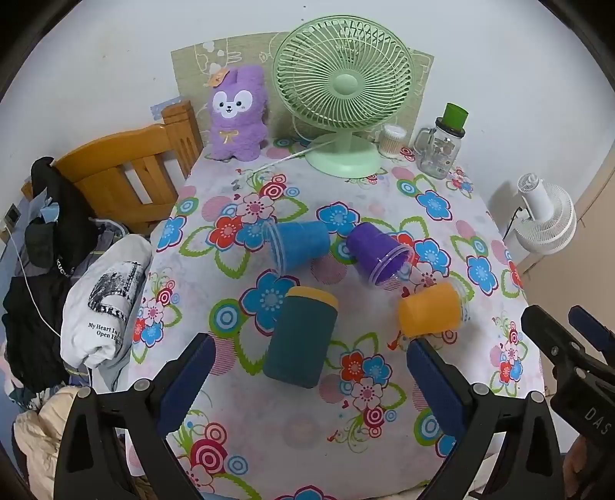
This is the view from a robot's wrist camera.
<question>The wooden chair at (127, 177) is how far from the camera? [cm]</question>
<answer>About 56.5cm from the camera.</answer>
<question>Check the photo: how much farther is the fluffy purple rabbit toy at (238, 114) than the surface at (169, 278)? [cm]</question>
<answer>Depth difference is 6.6cm.</answer>
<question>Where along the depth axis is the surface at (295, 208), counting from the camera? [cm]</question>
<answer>Depth: 41.2cm.</answer>
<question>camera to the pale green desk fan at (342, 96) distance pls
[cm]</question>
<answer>The depth is 27.8cm.</answer>
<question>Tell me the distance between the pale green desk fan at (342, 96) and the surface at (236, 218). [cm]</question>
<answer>About 27.0cm apart.</answer>
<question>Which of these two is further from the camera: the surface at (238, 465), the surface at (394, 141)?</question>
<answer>The surface at (394, 141) is farther.</answer>
